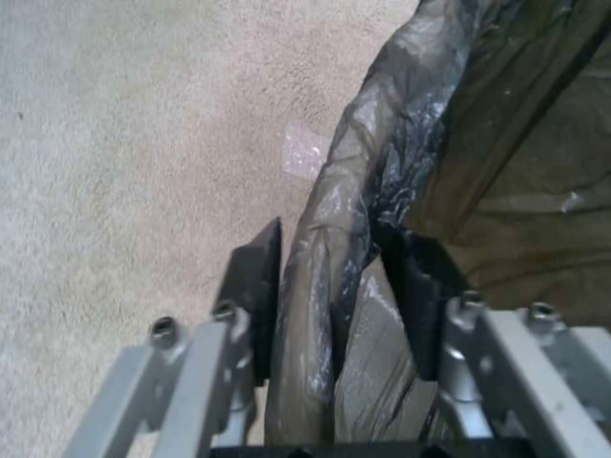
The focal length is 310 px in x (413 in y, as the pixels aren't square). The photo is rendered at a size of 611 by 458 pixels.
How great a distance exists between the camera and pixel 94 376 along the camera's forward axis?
25.8 centimetres

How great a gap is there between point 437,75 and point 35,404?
328 mm

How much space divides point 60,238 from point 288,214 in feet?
0.677

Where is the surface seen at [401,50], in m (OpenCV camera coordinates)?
(0.042, -0.057, 0.129)

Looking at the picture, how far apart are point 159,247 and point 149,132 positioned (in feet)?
0.296

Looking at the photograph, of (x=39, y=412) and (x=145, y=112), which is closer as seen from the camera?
(x=39, y=412)

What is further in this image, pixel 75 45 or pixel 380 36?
pixel 380 36

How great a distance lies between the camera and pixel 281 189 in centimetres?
32.5

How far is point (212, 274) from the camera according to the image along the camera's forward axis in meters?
0.292

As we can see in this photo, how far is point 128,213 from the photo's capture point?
29.1cm

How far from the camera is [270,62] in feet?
1.162

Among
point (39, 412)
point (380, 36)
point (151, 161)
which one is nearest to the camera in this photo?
point (39, 412)

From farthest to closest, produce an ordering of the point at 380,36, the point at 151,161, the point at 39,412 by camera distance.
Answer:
the point at 380,36, the point at 151,161, the point at 39,412

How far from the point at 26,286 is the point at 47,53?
0.177 m

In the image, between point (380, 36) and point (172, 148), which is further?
point (380, 36)

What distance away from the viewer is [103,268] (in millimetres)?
277

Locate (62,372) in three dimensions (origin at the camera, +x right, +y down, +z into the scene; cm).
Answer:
(-19.6, 8.5, 25.5)

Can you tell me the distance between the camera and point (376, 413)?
283mm

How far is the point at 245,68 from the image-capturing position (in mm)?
347

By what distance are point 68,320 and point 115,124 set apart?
0.144 meters

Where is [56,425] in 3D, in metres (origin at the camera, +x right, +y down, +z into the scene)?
(-0.194, 0.114, 0.247)

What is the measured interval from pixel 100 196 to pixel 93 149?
0.038m

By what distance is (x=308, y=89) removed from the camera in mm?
357
